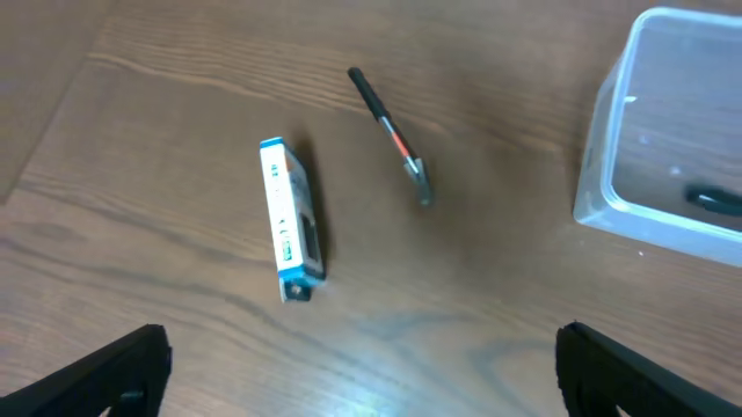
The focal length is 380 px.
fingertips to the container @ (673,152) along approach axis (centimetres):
29.9
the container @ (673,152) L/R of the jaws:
right
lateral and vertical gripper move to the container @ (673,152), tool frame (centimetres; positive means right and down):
30.7, 4.3
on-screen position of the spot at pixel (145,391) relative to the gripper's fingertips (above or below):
below
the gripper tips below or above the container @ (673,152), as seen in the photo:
below
